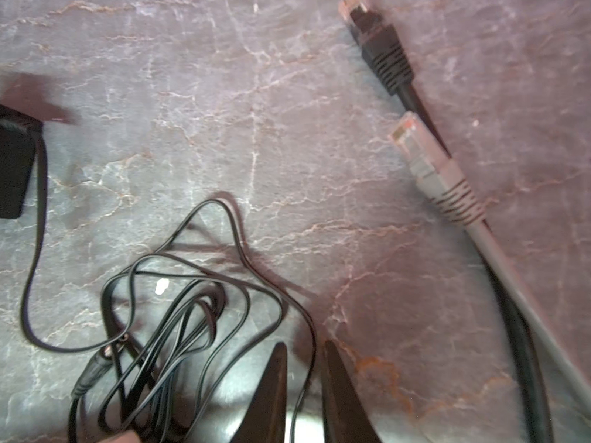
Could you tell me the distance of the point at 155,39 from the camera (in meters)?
0.12

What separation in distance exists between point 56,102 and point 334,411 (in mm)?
180

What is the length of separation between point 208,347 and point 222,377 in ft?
0.04

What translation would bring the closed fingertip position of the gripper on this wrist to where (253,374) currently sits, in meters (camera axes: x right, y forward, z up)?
(-0.019, 0.011, -0.012)

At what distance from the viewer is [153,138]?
0.396 ft

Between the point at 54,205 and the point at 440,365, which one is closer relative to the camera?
the point at 440,365

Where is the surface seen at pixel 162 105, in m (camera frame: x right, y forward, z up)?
(-0.064, 0.121, 0.053)

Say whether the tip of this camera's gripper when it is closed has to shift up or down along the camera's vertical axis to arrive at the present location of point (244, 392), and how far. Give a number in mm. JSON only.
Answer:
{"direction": "down", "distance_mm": 19}

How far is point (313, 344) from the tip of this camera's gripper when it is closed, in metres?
0.009

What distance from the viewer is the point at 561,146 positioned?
95mm

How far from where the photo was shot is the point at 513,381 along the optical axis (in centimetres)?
9.3

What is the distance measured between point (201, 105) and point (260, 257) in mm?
73

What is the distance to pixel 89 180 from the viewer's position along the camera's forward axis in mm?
124

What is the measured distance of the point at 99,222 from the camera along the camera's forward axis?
12.1cm

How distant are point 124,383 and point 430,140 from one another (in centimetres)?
15.8

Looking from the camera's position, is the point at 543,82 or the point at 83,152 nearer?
the point at 543,82

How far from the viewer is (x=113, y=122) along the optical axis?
0.408 ft

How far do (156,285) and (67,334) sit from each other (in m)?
0.05

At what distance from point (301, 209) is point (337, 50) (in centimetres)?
7.0

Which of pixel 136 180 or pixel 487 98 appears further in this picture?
pixel 136 180

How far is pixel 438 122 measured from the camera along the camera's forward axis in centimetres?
10.2

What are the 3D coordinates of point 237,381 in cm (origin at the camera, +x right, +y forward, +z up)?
(-2.4, 10.7, -6.3)

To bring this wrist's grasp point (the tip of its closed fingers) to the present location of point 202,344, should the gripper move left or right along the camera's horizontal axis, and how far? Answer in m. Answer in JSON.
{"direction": "left", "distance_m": 0.041}

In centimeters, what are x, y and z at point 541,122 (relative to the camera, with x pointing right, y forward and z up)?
(9.9, 9.6, 3.7)

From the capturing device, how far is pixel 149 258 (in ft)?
0.38
